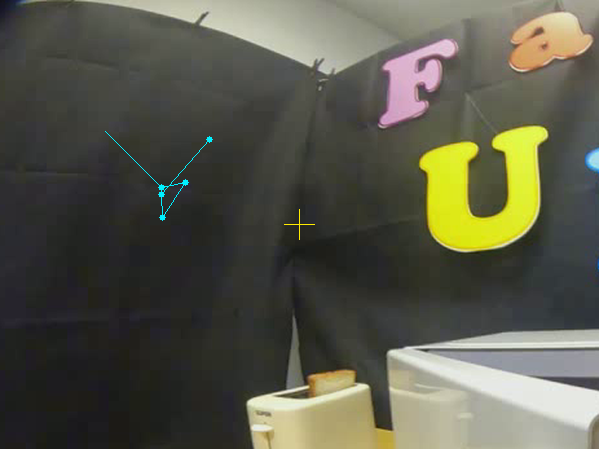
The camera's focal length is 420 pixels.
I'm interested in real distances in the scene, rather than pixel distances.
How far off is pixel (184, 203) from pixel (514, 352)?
1.040 m

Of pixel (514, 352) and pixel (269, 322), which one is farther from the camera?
Pixel (269, 322)

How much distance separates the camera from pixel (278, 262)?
1.296 m

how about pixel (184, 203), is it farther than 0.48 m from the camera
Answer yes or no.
Yes

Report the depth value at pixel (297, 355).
1.242 m

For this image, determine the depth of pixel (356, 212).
1.170 m

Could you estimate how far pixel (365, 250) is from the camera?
1.100 m

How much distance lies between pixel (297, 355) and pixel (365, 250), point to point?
0.435 m

